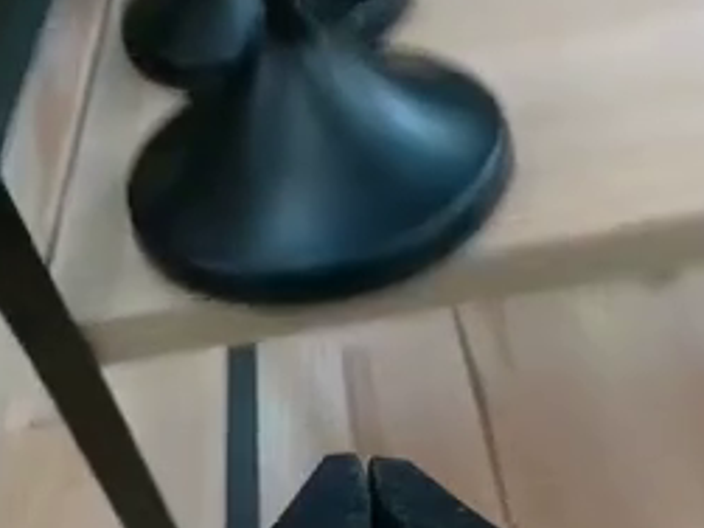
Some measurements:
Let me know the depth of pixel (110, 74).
Pixel (110, 74) sits about 213 mm away.

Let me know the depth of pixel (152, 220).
Pixel (152, 220) sits about 154 mm away.

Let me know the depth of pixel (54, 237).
Pixel (54, 237) sits about 169 mm away.

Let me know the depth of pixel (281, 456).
Pixel (281, 456) sits about 304 mm away.

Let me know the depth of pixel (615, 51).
Pixel (615, 51) sits about 185 mm away.

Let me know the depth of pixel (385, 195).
Pixel (385, 195) sits about 143 mm away.

